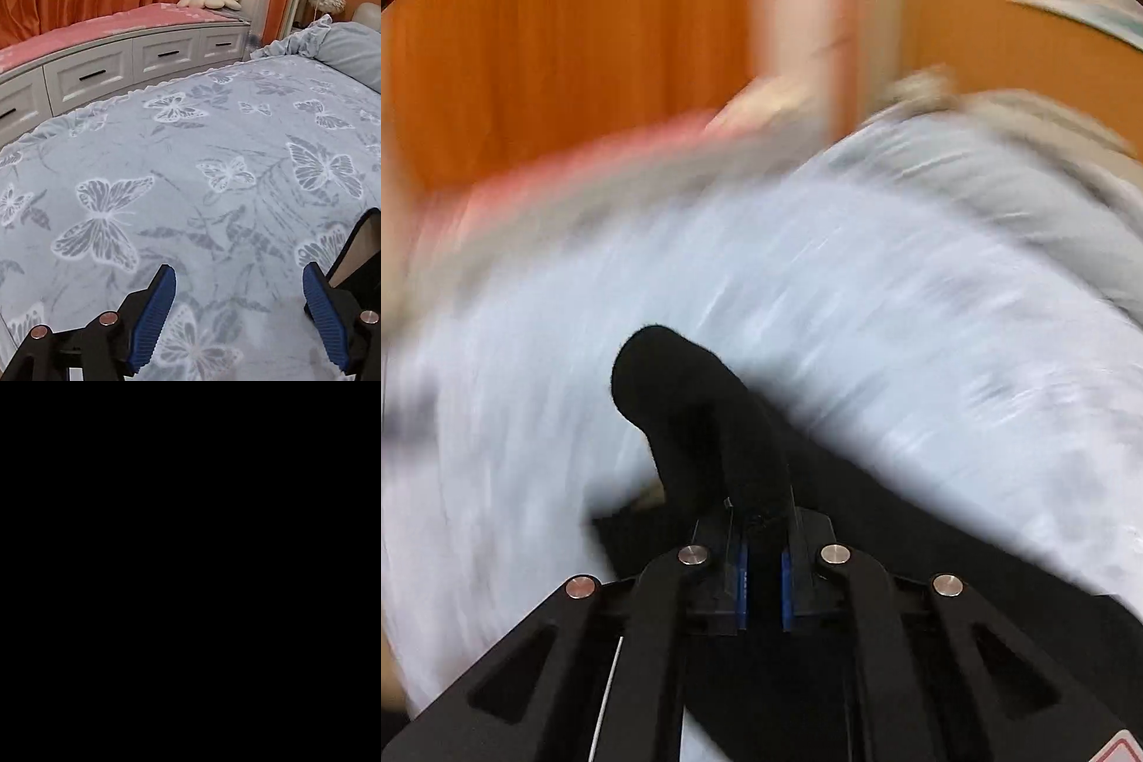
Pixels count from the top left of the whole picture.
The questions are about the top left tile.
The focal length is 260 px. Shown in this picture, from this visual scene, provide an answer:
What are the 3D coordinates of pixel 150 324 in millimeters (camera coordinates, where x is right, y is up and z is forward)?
(-17, -49, 85)

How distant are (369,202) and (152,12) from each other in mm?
1796

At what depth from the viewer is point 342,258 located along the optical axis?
222 mm

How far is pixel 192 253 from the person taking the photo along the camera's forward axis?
24.4cm

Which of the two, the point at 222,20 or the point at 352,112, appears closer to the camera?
the point at 352,112

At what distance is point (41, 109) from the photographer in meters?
1.04

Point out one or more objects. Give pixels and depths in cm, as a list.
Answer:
- pink cushion (93, 27): 117.9 cm

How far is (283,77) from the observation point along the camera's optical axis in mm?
607

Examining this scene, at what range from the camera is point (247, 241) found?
255mm

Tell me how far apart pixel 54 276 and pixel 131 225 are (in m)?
0.10

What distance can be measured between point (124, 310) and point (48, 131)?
1.447 feet

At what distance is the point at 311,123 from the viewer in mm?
440

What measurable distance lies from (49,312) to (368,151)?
0.54m

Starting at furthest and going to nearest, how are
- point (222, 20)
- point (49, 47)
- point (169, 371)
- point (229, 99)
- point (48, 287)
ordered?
point (222, 20) → point (49, 47) → point (229, 99) → point (48, 287) → point (169, 371)

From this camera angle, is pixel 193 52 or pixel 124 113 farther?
pixel 193 52

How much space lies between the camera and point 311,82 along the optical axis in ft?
2.04

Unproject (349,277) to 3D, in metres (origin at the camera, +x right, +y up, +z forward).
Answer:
(0.147, -0.082, 0.197)

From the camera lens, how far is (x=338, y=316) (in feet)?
0.23
